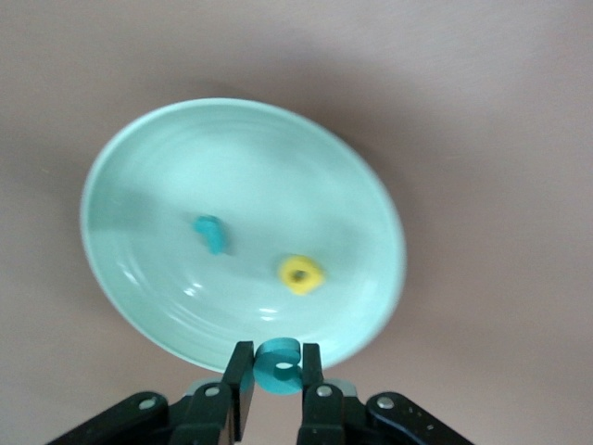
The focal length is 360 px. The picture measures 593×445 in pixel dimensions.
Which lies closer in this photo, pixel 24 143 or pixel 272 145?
pixel 272 145

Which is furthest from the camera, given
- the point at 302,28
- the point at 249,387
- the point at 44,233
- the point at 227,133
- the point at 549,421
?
the point at 549,421

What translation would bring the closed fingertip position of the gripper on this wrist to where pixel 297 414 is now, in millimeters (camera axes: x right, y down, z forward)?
(9, 109, 160)

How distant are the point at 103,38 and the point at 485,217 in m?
0.242

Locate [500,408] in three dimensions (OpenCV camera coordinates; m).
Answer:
(0.165, 0.149, 0.292)

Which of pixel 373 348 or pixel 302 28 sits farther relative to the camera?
pixel 373 348

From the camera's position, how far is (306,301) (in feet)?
0.832

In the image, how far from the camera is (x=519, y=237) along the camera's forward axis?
222 millimetres

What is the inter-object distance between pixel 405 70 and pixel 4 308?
1.173 ft

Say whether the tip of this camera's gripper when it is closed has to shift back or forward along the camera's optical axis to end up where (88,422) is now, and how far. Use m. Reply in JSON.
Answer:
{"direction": "back", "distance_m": 0.063}

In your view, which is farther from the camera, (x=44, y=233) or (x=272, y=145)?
(x=44, y=233)

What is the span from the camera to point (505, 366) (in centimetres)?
27.1

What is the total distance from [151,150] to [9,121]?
0.326 ft

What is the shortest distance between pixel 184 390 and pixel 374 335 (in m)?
0.183

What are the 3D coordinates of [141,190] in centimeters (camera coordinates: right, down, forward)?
(-9.9, -2.2, 22.4)

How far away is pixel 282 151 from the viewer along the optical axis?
0.206 metres

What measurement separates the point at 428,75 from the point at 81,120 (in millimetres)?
204

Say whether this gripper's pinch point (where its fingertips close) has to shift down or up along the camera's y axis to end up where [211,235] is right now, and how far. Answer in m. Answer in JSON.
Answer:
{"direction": "up", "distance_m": 0.057}

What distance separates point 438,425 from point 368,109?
6.11 inches

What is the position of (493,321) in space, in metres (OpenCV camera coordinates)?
(0.138, 0.067, 0.253)

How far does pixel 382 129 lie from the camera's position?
201 mm

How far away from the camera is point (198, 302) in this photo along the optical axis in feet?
0.870

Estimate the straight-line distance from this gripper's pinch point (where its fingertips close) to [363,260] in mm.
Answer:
93

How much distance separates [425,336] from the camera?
0.266 m

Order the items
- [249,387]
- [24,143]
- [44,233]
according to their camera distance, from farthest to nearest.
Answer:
[44,233] → [24,143] → [249,387]

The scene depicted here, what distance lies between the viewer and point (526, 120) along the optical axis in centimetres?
19.1

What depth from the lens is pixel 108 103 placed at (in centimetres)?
21.1
